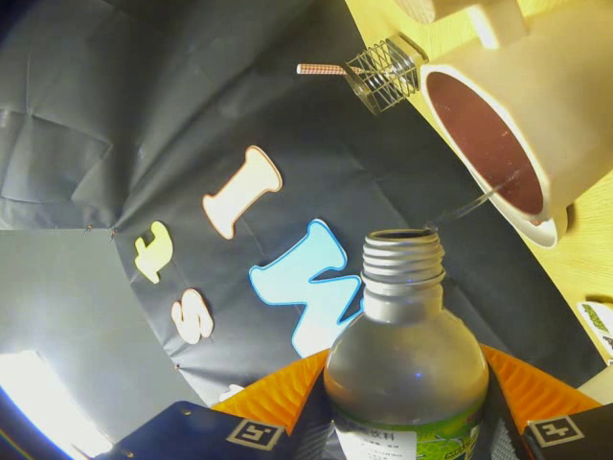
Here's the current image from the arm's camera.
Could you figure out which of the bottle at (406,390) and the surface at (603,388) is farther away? The surface at (603,388)
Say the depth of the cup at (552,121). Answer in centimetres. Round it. Approximately 6 centimetres
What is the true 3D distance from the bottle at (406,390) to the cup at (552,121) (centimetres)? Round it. Approximately 10 centimetres
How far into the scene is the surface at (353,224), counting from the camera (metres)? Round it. Approximately 0.70 metres
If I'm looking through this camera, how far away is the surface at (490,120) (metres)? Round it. Approximately 0.11 metres
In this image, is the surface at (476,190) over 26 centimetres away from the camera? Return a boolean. True
